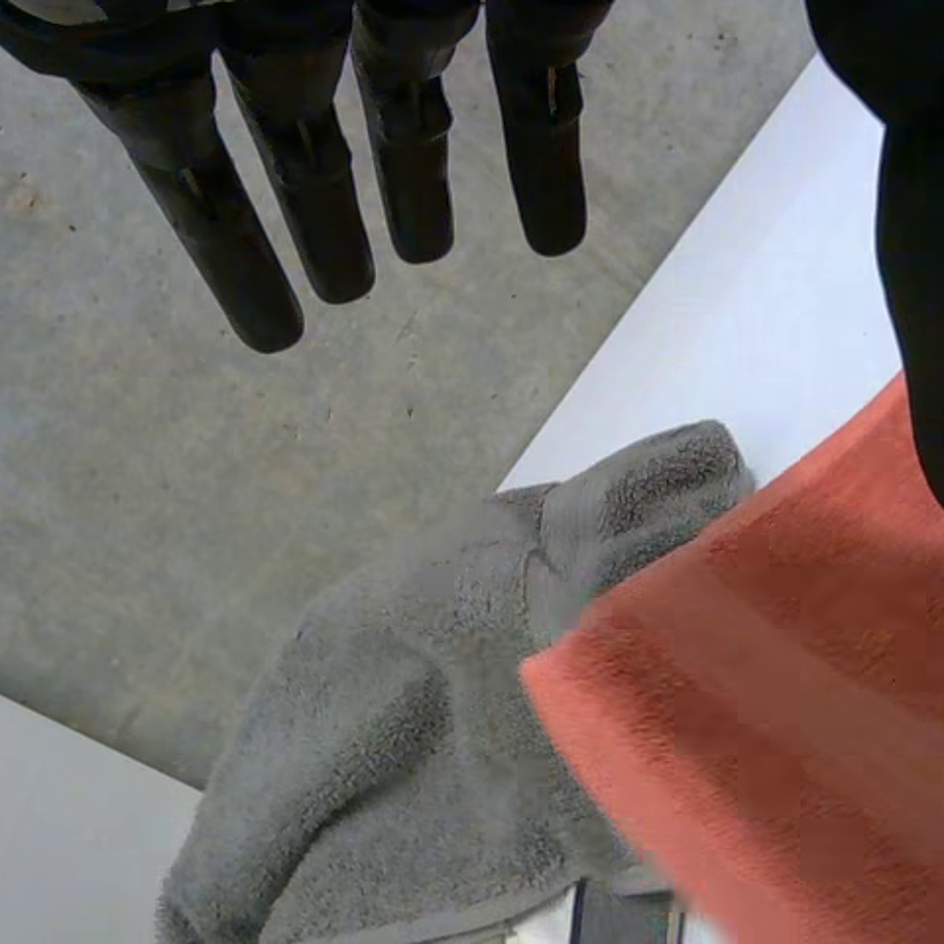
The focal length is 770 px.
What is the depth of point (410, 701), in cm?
30.1
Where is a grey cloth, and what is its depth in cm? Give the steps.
Position in the image: (394, 801)
Endpoints: (382, 561), (550, 897)
Span in pixels = √((550 - 382)² + (897 - 561)²) = 376 px
Real span ≈ 14.3 cm
Distance from the camera = focal length × real span / span in pixels = 770 × 14.3 / 376 = 29.3 cm
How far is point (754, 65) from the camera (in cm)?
67.9
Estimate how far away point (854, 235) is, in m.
0.41
